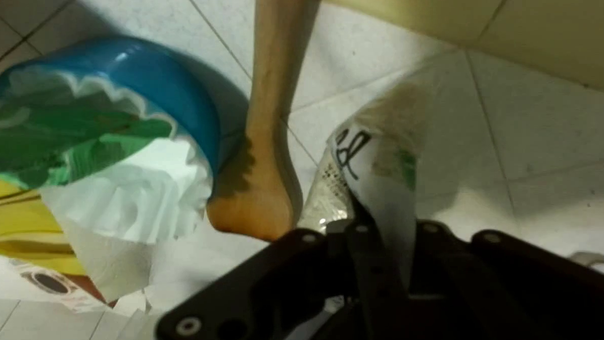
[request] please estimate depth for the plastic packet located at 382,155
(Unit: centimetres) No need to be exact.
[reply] 15 cm or so.
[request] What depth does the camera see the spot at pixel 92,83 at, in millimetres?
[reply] Roughly 165 mm from the viewpoint.
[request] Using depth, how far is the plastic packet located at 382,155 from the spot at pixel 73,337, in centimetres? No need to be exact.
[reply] Roughly 55 cm.
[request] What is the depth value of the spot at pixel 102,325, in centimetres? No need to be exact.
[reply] Roughly 53 cm.
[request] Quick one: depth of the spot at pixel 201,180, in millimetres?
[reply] The camera is 196 mm from the spot at pixel 201,180.
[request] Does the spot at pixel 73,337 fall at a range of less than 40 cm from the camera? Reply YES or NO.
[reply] NO
